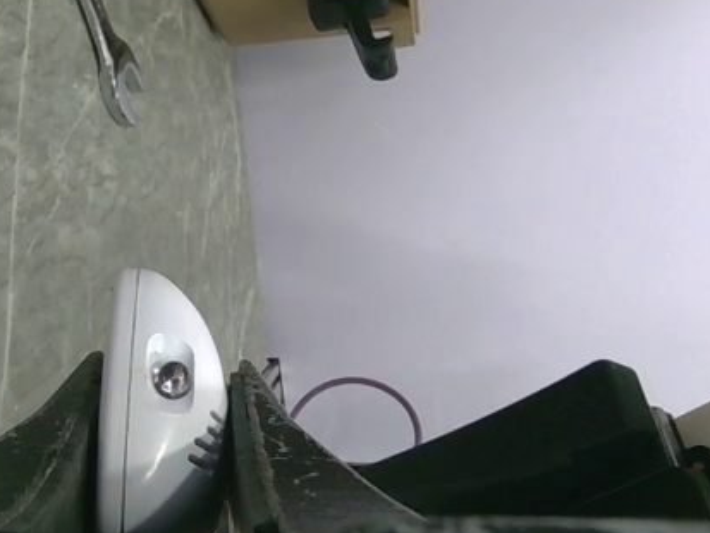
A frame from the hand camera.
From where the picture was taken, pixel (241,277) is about 27.3 in away.
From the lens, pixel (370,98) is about 30.0 in away.
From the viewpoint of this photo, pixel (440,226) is 30.3 in away.
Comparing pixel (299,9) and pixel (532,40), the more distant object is pixel (532,40).
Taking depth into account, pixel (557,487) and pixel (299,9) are 19.7 in apart.
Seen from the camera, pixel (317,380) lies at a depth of 31.7 in.
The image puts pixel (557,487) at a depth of 7.8 in.
